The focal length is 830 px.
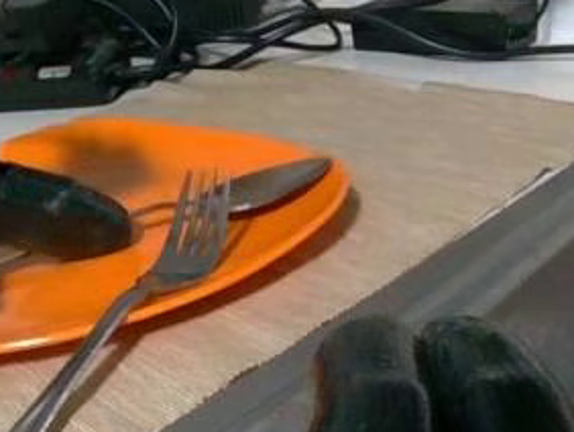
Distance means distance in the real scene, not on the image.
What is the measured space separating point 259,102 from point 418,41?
12.9cm

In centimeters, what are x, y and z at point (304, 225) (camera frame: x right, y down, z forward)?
(0.7, 0.4, 33.0)

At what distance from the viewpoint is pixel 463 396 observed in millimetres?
76

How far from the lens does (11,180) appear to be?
13.46 inches

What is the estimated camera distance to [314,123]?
1.633ft

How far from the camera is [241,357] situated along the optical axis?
268 mm

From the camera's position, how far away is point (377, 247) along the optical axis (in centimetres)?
33.3

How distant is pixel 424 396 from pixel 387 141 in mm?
384

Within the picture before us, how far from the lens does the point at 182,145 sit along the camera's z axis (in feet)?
1.466

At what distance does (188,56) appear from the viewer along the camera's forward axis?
2.194 ft

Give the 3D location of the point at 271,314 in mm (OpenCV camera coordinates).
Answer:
(-5, 36, 292)

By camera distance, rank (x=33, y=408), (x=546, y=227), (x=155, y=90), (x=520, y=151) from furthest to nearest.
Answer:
(x=155, y=90)
(x=520, y=151)
(x=546, y=227)
(x=33, y=408)

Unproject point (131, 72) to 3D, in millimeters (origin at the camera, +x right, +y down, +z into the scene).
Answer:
(-117, -108, 638)

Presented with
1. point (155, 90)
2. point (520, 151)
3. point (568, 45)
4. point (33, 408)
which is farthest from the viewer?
point (155, 90)

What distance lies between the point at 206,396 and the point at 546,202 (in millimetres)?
186

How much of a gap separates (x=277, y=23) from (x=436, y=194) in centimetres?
29.2

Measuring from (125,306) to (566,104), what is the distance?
0.984 ft

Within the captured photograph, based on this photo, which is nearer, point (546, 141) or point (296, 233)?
point (296, 233)

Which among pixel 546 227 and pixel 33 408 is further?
pixel 546 227

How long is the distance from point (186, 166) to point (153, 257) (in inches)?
3.83

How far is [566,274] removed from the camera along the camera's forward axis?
0.339 m

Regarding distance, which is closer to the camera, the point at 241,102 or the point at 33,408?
the point at 33,408

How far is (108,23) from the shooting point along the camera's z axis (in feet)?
2.214
